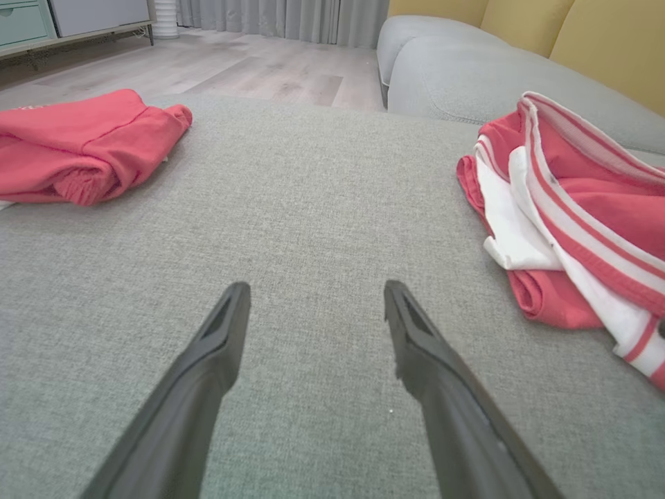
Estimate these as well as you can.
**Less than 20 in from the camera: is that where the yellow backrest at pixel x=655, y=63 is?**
no

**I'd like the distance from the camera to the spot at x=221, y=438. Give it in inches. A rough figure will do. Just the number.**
5

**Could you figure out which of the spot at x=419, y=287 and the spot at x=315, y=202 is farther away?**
spot at x=315, y=202

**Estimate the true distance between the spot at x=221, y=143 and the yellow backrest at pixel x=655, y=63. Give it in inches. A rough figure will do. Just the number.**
45

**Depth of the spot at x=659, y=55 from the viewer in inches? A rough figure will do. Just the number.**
34

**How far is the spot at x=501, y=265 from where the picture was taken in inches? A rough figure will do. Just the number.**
7

